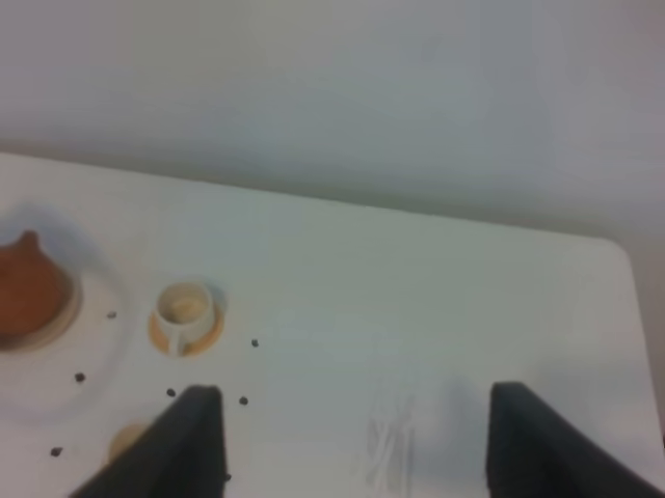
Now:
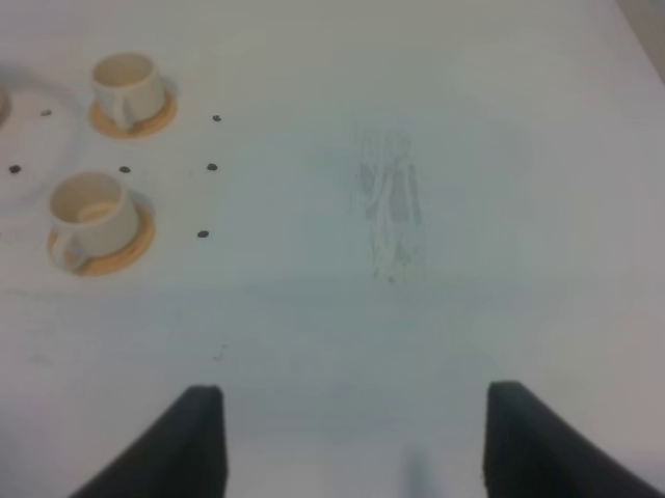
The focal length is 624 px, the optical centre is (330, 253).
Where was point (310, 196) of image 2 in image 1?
[322, 449]
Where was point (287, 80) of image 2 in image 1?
[320, 307]
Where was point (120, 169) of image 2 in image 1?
[167, 392]
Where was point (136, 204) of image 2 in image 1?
hidden
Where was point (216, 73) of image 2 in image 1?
[261, 288]
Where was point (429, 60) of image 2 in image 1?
[446, 304]
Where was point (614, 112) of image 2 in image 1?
[597, 397]
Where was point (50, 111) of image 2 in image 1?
[115, 313]
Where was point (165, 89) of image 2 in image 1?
[215, 307]
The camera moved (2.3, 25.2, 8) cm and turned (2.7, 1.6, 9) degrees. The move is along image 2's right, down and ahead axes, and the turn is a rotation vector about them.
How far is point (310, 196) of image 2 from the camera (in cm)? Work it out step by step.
Match in image 1: (322, 449)
Lens distortion: small
Without the rotation = (322, 449) rotated by (-2.7, -1.6, -9) degrees = (338, 482)
Disparity in y = 482 − 196 = 286 px
Pixels from centre = 482 − 253 = 229 px
Depth = (focal length × move down − pixels from centre × move ahead) / disparity = (624 × 25.2 − 229 × 8) / 286 = (15724.8 − 1832) / 286 = 13892.8 / 286 = 48.6 cm
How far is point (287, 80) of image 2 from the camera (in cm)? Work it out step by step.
Match in image 1: (320, 307)
Lens distortion: small
Without the rotation = (320, 307) rotated by (-2.7, -1.6, -9) degrees = (313, 339)
Disparity in y = 339 − 80 = 259 px
Pixels from centre = 339 − 253 = 86 px
Depth = (focal length × move down − pixels from centre × move ahead) / disparity = (624 × 25.2 − 86 × 8) / 259 = (15724.8 − 688) / 259 = 15036.8 / 259 = 58.1 cm
